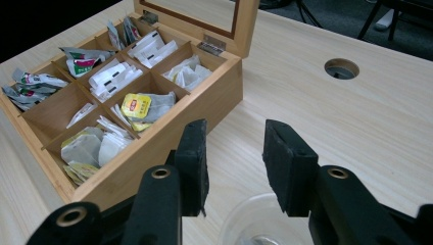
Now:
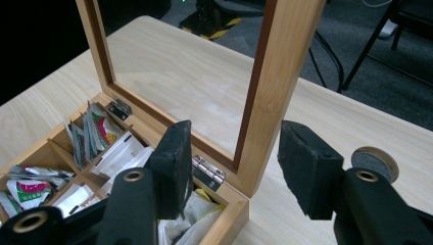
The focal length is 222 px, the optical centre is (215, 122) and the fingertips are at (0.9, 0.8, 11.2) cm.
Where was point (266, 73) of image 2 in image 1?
out of view
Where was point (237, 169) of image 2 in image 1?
[233, 36]
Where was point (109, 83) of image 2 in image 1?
[141, 1]
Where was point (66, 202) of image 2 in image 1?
[110, 70]
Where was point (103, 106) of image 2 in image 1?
[135, 19]
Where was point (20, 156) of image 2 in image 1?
[75, 45]
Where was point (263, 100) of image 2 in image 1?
out of view
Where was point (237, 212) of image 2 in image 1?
[233, 63]
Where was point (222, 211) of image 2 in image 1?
[222, 63]
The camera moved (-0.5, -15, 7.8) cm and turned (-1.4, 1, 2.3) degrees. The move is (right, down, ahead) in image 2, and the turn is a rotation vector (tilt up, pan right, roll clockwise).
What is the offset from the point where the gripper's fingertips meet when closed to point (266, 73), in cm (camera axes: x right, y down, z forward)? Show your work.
Same point in image 1: out of view, so can't triangulate
Depth by eye ≈ 12.0 cm
Right of the camera = (x - centre x) * depth / focal length = (266 - 215) * 12.0 / 222 = 2.8 cm
Down from the camera = (y - centre y) * depth / focal length = (73 - 122) * 12.0 / 222 = -2.6 cm
Offset = (right, down, depth) - fingertips = (2.8, -2.6, 12.0) - (0.9, 0.8, 11.2) = (1.9, -3.4, 0.8) cm
Between the fingers? no
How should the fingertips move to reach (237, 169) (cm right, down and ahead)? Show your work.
Same point in image 1: (233, 36)
Lens distortion: small
With the camera's turn undone = (233, 36) rotated by (1.4, -1, -2.3) degrees = (226, 29)
Parallax in y = 29 - 169 = -140 px
Pixels from centre = 29 - 122 = -93 px
Depth = (focal length * move down - pixels from centre * move ahead) / parallax = (222 * (-15) - (-93) * 7.8) / (-140) = (-3330 - (-725.4)) / (-140) = -2604.6 / (-140) = 18.6 cm
Right of the camera = (x - centre x) * depth / focal length = (237 - 215) * 18.6 / 222 = 1.8 cm
Down from the camera = (y - centre y) * depth / focal length = (169 - 122) * 18.6 / 222 = 3.9 cm
Offset = (right, down, depth) - fingertips = (1.8, 3.9, 18.6) - (0.9, 0.8, 11.2) = (0.9, 3.1, 7.4) cm
Between the fingers? no
